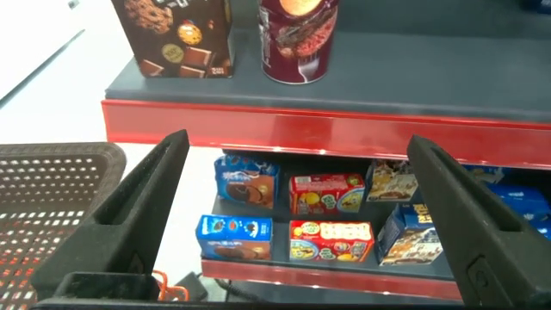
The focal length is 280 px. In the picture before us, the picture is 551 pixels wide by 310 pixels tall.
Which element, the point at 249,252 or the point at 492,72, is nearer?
the point at 492,72

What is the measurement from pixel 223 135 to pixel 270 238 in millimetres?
288

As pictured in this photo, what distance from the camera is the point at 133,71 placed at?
0.283 meters

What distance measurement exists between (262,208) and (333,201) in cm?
15.5

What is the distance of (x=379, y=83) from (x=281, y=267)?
1.317 feet

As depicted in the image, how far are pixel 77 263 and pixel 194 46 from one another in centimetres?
22.1

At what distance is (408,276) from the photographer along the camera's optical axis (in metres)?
0.527

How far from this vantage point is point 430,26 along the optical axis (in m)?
0.336

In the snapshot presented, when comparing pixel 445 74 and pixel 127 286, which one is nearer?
pixel 127 286

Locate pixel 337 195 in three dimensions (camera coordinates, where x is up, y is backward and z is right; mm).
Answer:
(-76, -565, 125)

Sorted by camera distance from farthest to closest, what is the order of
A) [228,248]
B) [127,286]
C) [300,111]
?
[228,248]
[300,111]
[127,286]

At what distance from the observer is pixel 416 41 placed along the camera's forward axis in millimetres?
316

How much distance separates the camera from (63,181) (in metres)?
0.301

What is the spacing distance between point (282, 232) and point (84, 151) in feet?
1.301

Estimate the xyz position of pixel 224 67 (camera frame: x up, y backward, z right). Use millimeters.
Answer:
(85, -264, -48)

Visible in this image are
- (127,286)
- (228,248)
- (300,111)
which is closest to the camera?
(127,286)

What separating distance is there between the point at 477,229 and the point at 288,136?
18.3cm

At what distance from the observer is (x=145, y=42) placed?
247 millimetres

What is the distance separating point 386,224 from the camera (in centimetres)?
50.1

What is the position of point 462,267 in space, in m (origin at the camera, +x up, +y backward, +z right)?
(-0.035, -0.088, 0.060)

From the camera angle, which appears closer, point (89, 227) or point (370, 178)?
point (89, 227)

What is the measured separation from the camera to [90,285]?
62 mm

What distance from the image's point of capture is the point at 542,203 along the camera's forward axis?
0.484 m
